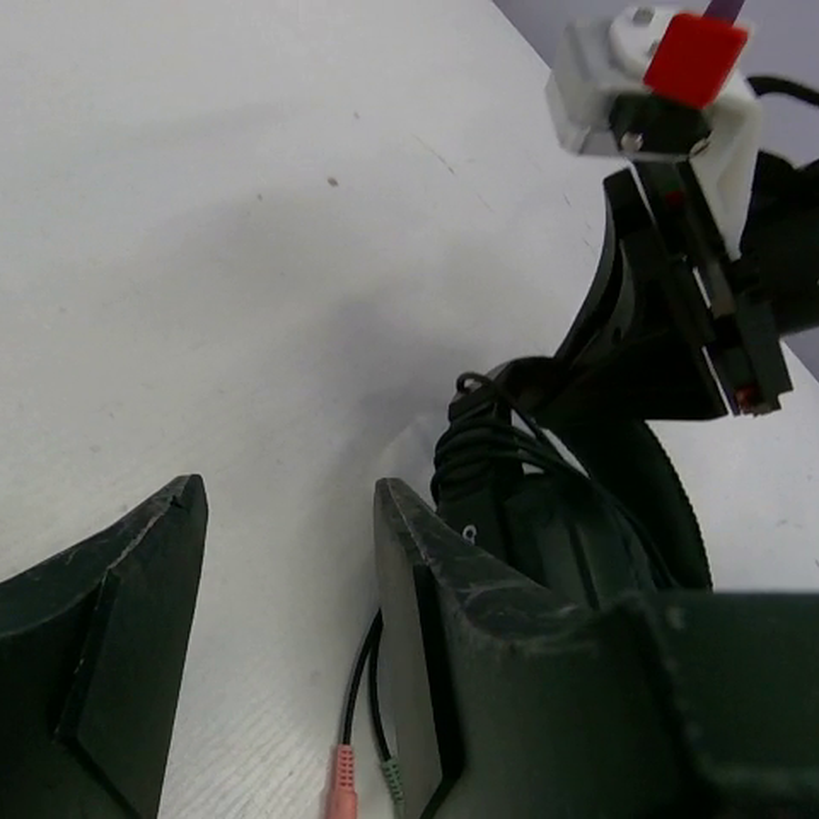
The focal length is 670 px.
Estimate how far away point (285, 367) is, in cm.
29.5
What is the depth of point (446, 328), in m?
0.365
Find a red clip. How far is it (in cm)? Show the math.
Position in the image: (697, 52)
Edge pixels: (661, 43), (729, 74)
Size in the image = sqrt((729 - 661)**2 + (74 - 43)**2) = 75 px
Physical size ~ 1.9 cm
Distance = focal length * physical size / size in the image = 670 * 1.9 / 75 = 17.0 cm
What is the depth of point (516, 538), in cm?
21.7
